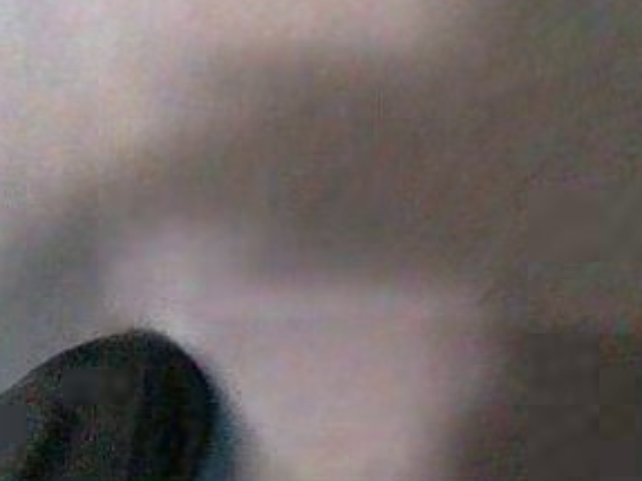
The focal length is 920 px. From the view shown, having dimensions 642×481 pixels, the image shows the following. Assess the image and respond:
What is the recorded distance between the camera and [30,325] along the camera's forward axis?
0.335ft

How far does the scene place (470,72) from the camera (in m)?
0.089

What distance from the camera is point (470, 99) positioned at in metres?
0.090

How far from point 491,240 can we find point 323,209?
18mm

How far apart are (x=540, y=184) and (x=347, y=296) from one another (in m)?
0.023

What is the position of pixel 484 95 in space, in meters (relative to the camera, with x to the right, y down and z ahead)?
(0.016, -0.014, 0.090)

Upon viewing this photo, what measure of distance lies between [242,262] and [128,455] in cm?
2.4

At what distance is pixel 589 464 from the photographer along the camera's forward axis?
103 millimetres

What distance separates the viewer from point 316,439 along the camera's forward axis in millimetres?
104

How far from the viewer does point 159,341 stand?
0.328 ft

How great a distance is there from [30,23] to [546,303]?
5.9cm

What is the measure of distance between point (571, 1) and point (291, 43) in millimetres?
27

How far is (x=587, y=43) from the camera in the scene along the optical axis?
0.290 ft

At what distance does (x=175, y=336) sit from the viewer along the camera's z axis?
4.00 inches

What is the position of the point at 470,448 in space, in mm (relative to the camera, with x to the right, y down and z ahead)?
(17, 24, 103)

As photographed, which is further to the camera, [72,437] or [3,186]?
[3,186]

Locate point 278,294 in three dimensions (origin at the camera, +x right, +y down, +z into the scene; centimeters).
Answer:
(-0.4, 0.6, 9.9)

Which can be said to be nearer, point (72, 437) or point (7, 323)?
point (72, 437)

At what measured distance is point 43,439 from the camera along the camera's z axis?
74 mm
